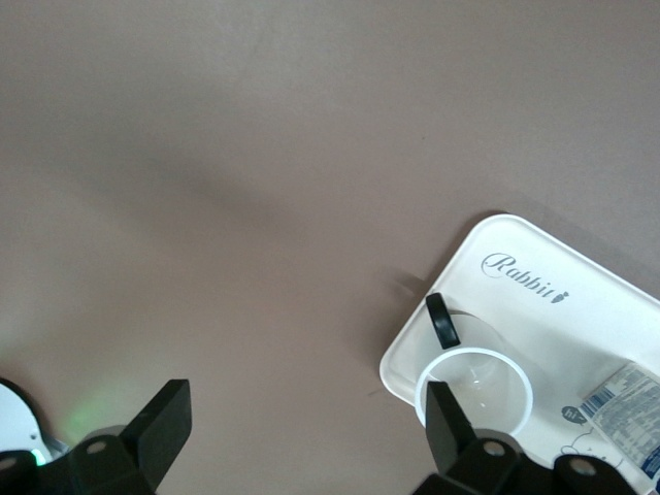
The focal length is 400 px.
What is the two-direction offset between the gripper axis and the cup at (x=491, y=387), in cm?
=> 16.9 centimeters right, then 9.5 centimeters down
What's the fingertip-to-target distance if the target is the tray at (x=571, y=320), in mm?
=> Approx. 333 millimeters
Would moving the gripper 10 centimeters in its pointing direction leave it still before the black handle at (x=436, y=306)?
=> Yes
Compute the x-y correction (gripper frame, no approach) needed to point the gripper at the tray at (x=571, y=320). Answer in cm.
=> 24.4 centimeters right, then 2.5 centimeters down
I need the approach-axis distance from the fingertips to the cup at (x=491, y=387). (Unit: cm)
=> Approx. 23.0 centimeters
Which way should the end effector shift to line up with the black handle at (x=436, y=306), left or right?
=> Right
